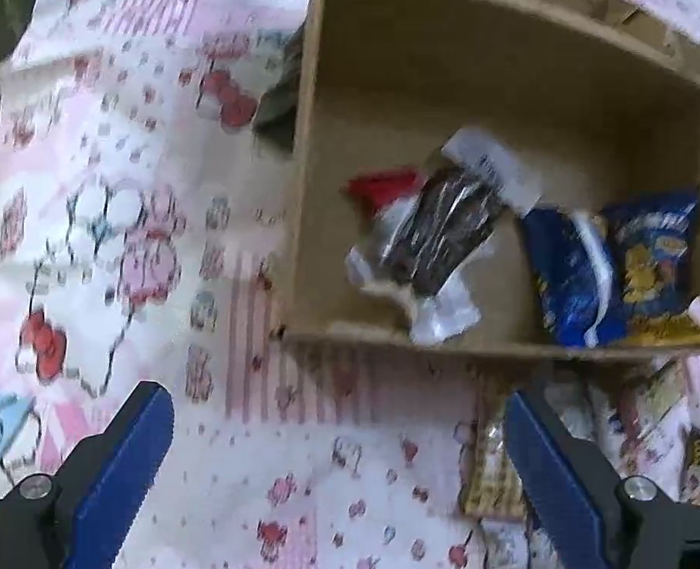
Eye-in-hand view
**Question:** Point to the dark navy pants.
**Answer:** I can't spot any dark navy pants.

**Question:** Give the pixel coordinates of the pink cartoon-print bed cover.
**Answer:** column 151, row 248

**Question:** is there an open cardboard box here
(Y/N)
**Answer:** Y

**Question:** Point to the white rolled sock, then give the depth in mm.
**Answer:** I don't see a white rolled sock.

